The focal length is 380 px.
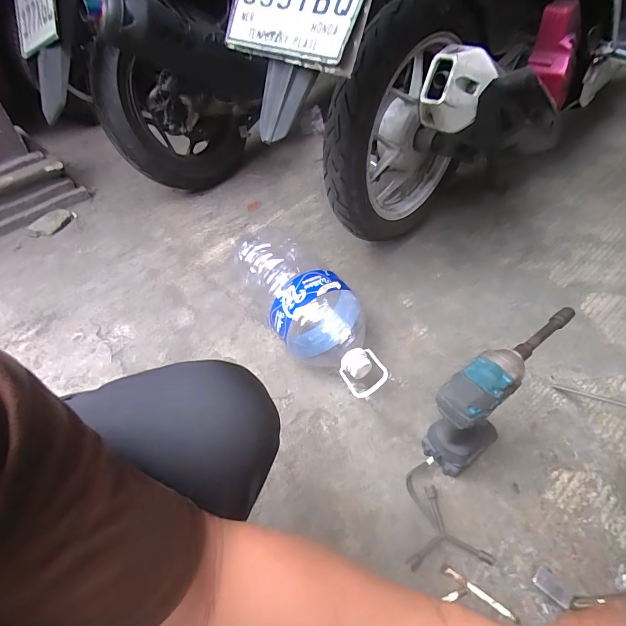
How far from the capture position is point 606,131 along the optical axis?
1.391 m

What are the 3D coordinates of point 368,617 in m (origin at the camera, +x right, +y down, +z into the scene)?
(0.037, 0.204, 0.254)

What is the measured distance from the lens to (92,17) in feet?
2.877

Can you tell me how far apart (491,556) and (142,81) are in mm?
1445

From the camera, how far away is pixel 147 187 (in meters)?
1.326

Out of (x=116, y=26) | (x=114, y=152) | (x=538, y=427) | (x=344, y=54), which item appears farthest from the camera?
(x=114, y=152)

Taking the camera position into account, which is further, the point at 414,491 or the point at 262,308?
the point at 262,308

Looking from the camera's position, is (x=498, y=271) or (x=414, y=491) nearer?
(x=414, y=491)

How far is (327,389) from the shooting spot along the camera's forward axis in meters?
0.753

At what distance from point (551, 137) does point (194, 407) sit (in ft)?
2.901

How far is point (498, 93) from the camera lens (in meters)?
0.570

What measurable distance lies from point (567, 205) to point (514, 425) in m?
0.774

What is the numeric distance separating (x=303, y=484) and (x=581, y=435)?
487mm

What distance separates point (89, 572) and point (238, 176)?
1.349m

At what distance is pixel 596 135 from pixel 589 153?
0.486 feet

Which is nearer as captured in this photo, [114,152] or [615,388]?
[615,388]

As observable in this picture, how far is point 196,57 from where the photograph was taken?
1.033 metres

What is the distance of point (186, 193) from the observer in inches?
53.19

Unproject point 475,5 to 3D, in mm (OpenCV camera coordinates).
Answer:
(318, -603, 742)

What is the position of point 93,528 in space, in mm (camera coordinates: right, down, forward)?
(-117, 114, 201)

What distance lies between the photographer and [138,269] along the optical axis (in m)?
1.071

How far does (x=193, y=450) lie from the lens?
0.966 ft

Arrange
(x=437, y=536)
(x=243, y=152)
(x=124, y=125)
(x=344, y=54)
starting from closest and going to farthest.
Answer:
(x=344, y=54)
(x=437, y=536)
(x=124, y=125)
(x=243, y=152)
